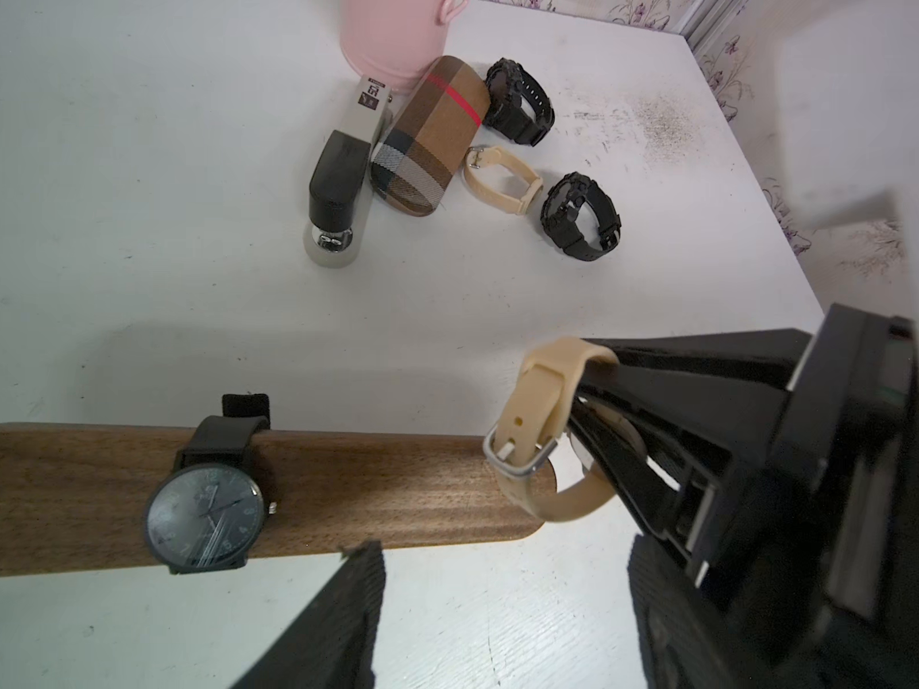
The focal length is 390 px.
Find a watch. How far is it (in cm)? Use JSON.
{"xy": [511, 84], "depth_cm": 35.0}
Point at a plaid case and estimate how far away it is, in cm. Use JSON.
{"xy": [423, 147], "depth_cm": 30.9}
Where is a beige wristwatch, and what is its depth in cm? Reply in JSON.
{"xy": [480, 156], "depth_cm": 36.0}
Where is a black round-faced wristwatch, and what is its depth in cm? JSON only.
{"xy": [208, 506], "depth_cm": 15.2}
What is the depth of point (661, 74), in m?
0.55
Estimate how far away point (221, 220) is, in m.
0.27
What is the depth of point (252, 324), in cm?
25.8
